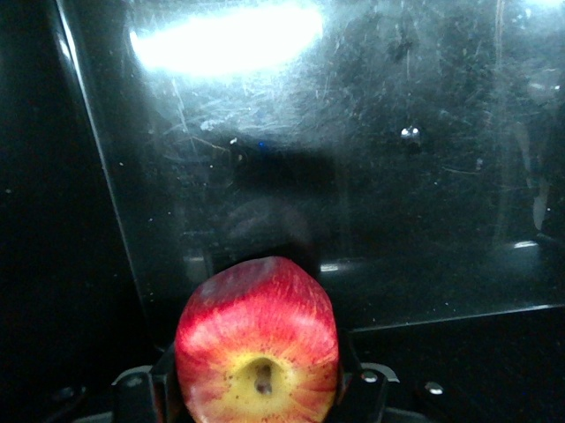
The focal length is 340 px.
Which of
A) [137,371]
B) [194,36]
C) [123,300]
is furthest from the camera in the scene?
[123,300]

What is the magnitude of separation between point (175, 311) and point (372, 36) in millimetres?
170

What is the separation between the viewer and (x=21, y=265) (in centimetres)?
11.9

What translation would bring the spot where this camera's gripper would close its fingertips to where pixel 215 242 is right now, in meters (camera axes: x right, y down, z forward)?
(-0.025, -0.048, 0.012)

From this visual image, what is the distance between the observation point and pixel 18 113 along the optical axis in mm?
122

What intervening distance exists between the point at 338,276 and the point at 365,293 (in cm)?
1.9

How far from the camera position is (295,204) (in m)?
0.171

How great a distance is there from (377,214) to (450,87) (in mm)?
68

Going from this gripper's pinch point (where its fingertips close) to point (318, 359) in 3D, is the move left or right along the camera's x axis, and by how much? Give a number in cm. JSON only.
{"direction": "right", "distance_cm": 2.2}

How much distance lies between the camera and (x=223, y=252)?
179 millimetres

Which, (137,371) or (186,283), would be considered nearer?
(137,371)

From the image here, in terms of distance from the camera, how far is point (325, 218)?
0.571 feet

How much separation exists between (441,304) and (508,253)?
45 mm

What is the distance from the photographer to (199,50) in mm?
148

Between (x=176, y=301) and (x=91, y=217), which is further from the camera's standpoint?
(x=176, y=301)

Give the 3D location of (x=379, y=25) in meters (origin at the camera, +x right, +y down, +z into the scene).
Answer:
(0.041, -0.082, 0.147)

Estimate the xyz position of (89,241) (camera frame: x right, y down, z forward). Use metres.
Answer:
(-0.088, 0.012, 0.153)

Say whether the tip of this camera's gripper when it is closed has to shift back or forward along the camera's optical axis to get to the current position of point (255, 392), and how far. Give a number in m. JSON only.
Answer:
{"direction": "back", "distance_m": 0.040}

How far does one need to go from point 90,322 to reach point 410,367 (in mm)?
153

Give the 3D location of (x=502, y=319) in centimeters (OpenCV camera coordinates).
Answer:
(12.3, 5.9, 19.2)

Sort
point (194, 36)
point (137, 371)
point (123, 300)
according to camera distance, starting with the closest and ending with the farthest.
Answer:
point (137, 371)
point (194, 36)
point (123, 300)

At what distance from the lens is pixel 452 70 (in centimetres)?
15.4

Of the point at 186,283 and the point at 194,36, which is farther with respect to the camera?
the point at 186,283

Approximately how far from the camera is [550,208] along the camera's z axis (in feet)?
0.581

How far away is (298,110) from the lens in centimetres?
15.7

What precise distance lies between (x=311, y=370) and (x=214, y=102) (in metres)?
0.119

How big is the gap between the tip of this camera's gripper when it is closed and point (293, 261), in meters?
0.044
